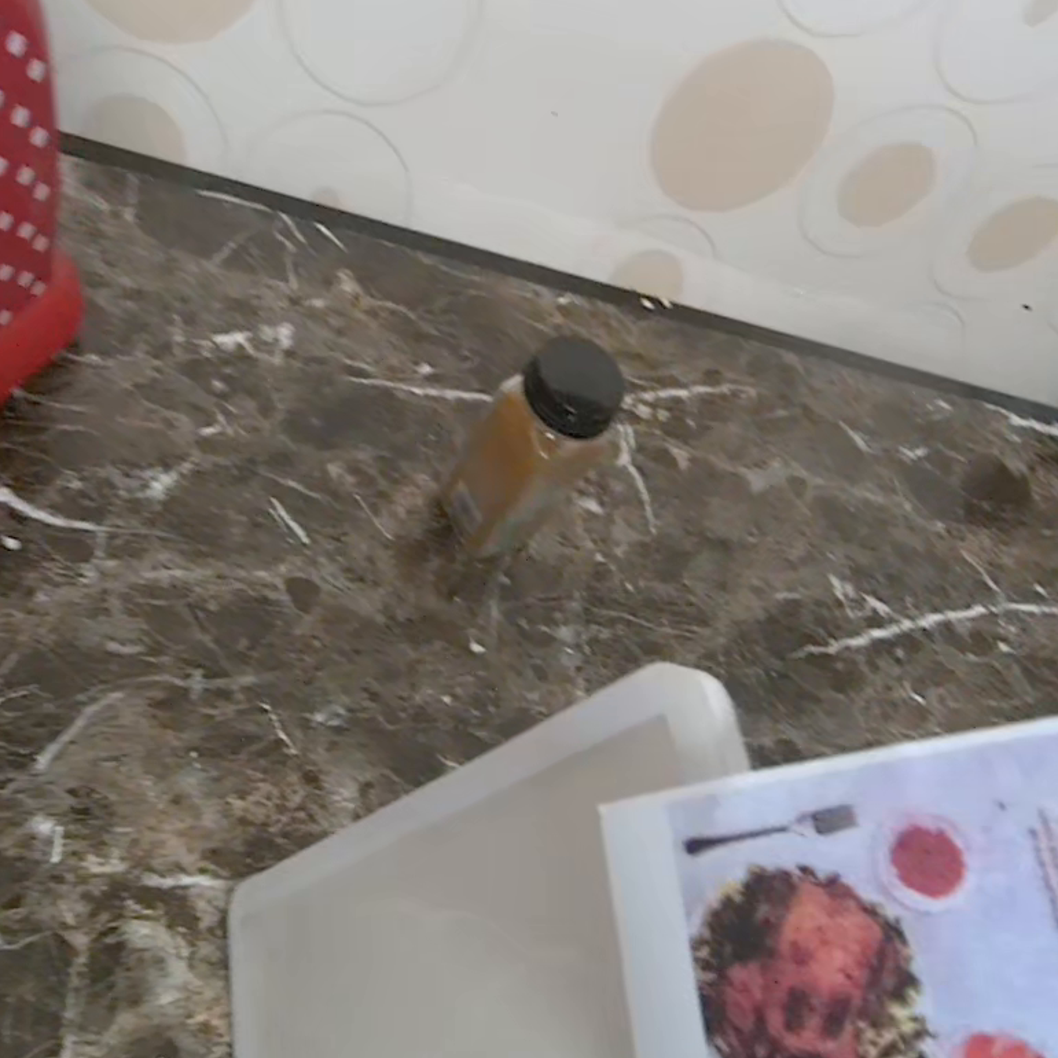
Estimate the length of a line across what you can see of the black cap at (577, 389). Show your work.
True span ≈ 4.2 cm
Edge pixels: (527, 364), (618, 410)
Span in the image = √((618 − 527)² + (410 − 364)²) = 102 px
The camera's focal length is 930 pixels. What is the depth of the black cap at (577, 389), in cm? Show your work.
Distance = focal length × true span ÷ span in the image = 930 × 4.2 ÷ 102 = 38.3 cm
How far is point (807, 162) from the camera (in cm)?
56.9
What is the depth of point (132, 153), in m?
0.517
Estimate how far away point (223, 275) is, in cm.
48.1
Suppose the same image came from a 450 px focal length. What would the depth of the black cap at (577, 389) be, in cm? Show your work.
Distance = focal length × true span ÷ span in the image = 450 × 4.2 ÷ 102 = 18.5 cm
